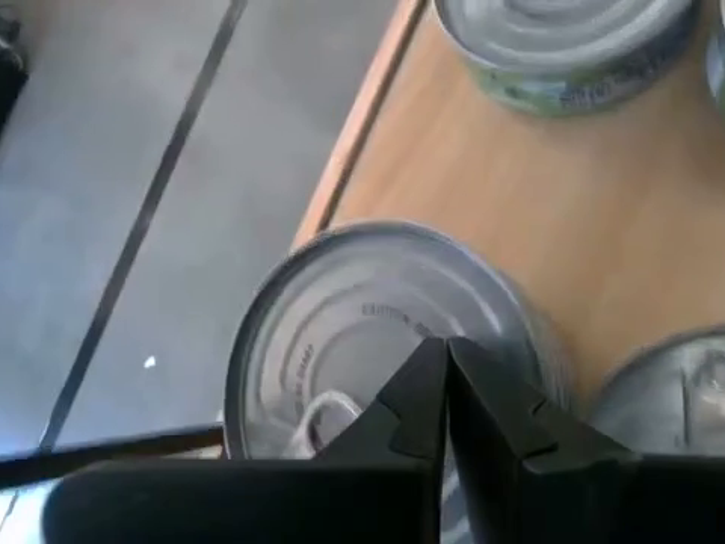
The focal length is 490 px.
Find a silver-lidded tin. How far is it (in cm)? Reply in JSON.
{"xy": [564, 55], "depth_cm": 14.5}
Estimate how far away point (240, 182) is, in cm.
150.2
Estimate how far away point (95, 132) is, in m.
1.84
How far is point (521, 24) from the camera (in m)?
0.15
